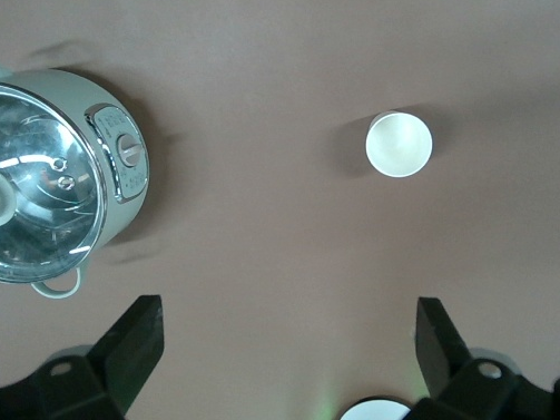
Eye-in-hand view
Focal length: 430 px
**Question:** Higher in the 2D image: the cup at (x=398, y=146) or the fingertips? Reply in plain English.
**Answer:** The cup at (x=398, y=146) is higher in the 2D image.

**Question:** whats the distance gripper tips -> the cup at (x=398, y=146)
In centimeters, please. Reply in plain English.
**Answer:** The cup at (x=398, y=146) lies roughly 36.4 cm from the fingertips.

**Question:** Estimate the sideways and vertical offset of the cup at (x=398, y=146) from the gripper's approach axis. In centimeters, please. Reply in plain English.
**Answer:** The in-plane displacement from the gripper axis to the cup at (x=398, y=146) amounts to 10.5 cm to the right and 4.5 cm up.

